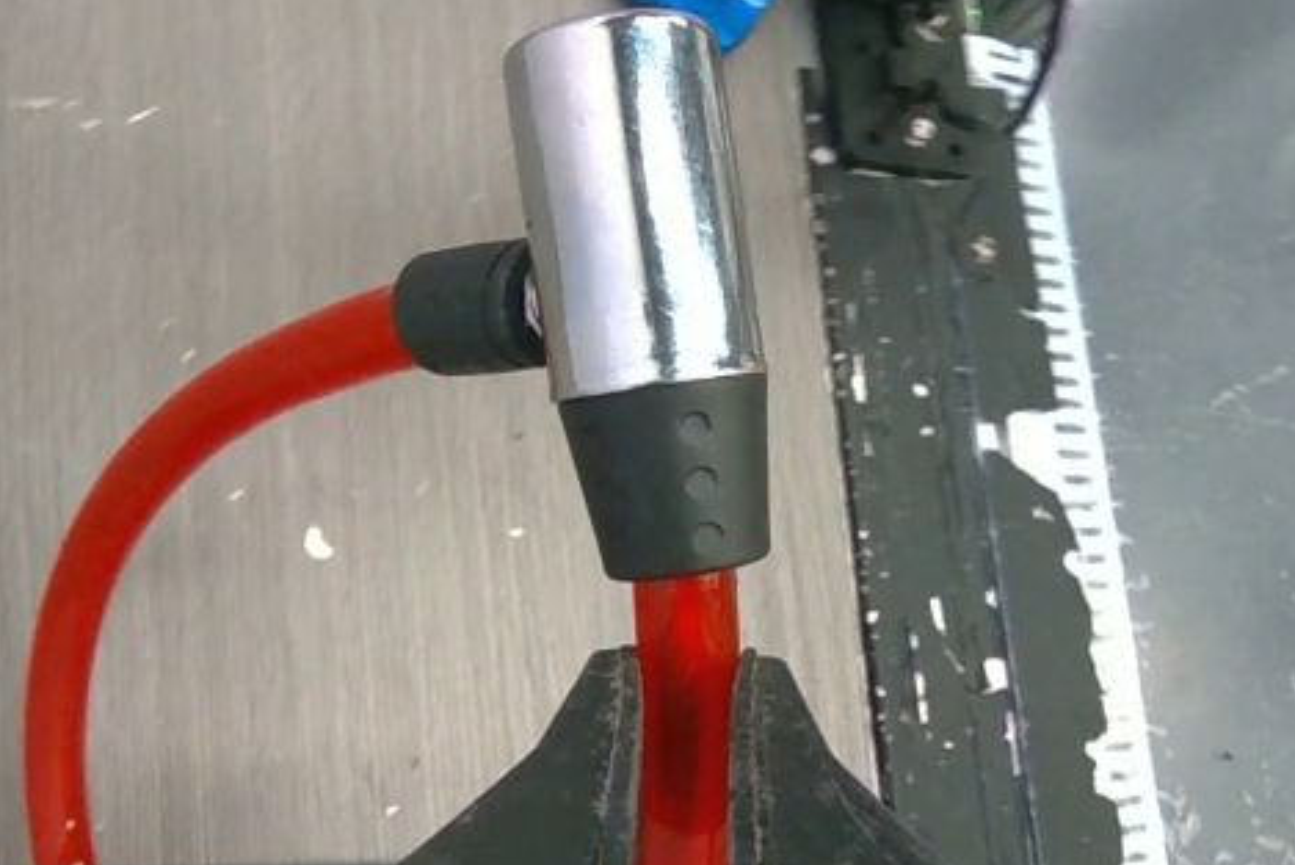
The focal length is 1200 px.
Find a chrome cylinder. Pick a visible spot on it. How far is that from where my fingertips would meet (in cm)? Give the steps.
Where the fingertips would meet: pixel (672, 676), depth ~ 14.9 cm
Chrome cylinder: pixel (614, 81), depth ~ 12.2 cm
Forward = object depth - fingertip depth = 12.2 - 14.9 = -2.7 cm
Right of the fingertips ~ -0.5 cm
Down from the fingertips ~ -6.4 cm
Distance = sqrt(forward**2 + right**2 + down**2) = sqrt((-2.7)**2 + (-0.5)**2 + (-6.4)**2) = 7.0 cm
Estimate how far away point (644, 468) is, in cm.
12.7
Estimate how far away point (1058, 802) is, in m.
0.458
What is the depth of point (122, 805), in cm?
32.6
